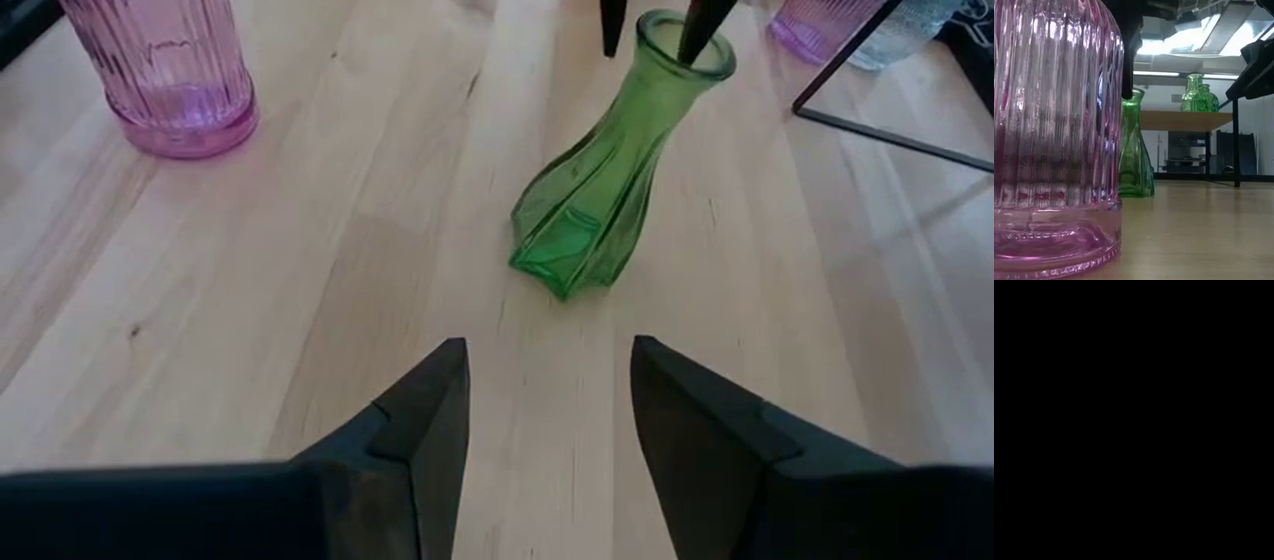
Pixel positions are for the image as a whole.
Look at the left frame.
What distance along the pointing axis separates the jaws from the green vase located at <613, 174>?
1. 11.2 cm
2. 16.5 cm
3. 7.6 cm
1
Check whether the green vase located at <613, 174> lies right of the TCP.
1. No
2. Yes
2
